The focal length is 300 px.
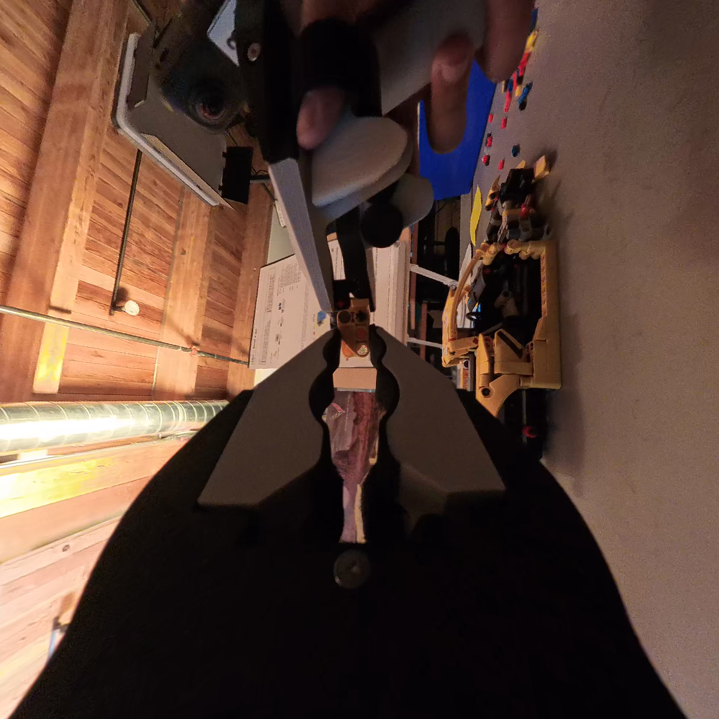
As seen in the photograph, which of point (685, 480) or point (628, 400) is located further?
point (628, 400)

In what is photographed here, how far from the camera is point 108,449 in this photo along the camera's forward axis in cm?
213.8

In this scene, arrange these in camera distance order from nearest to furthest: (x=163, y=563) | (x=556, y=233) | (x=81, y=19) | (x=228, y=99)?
(x=163, y=563) < (x=228, y=99) < (x=556, y=233) < (x=81, y=19)

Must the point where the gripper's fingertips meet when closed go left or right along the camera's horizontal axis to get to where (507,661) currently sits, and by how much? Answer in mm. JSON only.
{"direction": "right", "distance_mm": 20}

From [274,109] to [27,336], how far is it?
9.014 ft

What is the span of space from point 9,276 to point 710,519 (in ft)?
10.374

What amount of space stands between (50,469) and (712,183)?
8.762ft

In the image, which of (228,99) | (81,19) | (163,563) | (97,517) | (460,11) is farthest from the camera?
(81,19)

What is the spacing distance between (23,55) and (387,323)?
3.381 metres

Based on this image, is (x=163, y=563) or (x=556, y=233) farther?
(x=556, y=233)

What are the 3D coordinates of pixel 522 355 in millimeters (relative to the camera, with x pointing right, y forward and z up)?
(109, 203, 2)

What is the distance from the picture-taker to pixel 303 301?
2.305 feet

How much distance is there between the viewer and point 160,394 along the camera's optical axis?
3.107m

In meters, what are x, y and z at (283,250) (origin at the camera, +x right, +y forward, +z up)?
(-1.148, 4.568, 1.647)

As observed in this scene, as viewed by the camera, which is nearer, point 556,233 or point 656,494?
point 656,494

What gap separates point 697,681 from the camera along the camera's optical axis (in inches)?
3.78

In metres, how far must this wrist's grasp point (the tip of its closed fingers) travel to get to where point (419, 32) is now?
0.129

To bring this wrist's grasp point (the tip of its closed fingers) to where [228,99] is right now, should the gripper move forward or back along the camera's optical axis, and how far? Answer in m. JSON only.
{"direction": "forward", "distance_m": 0.032}

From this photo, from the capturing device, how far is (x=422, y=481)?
6.8 cm

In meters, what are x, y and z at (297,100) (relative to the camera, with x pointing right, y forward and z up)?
(-0.025, 0.119, 0.102)

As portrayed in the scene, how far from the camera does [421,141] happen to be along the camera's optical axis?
487 mm

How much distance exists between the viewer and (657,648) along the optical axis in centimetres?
11.1

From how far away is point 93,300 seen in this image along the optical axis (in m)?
2.521

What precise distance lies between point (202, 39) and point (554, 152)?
22.9 cm

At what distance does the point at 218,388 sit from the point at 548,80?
4.490 meters

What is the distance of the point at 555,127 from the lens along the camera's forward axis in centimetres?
21.7

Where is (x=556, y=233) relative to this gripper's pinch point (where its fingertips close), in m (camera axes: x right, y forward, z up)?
(0.136, 0.056, 0.073)
